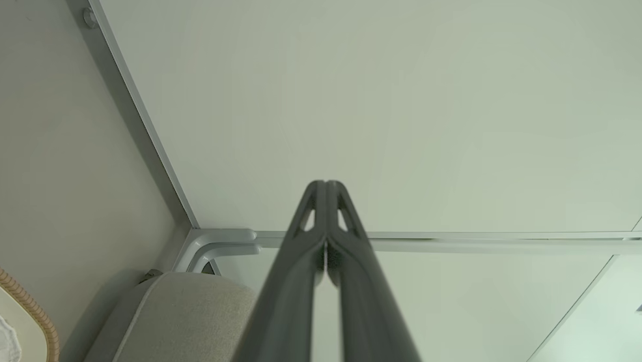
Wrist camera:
Input: which one closer to camera, pixel 207,297 or pixel 433,199?
Output: Pixel 207,297 is the nearer one.
Input: How far is pixel 229,224 from where the picture was taken?
Output: That's 86.6 cm.
Input: What's the camera's distance to pixel 16,50?
Output: The camera is 45.2 cm from pixel 16,50.
Input: Estimate the camera's range to pixel 3,38.
Output: Pixel 3,38 sits about 43.1 cm away.
